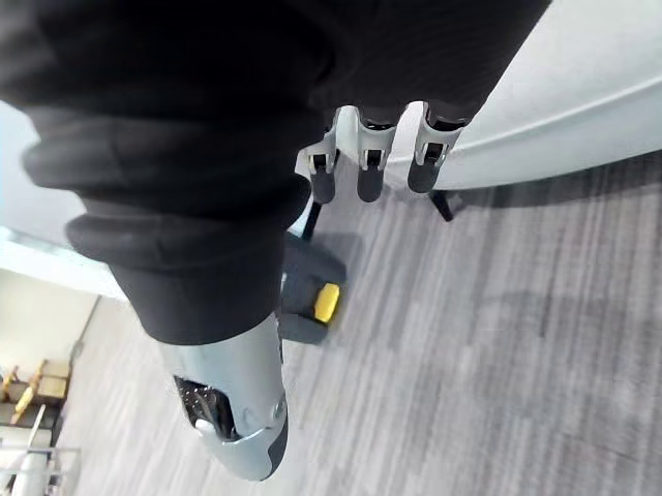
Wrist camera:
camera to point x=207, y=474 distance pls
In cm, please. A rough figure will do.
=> 121 cm
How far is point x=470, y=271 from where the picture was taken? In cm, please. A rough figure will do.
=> 71 cm
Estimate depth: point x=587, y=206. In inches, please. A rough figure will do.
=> 23 in
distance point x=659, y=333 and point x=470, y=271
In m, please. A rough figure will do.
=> 0.32 m
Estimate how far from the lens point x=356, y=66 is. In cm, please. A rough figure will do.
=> 7 cm
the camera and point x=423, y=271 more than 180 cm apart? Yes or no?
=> no
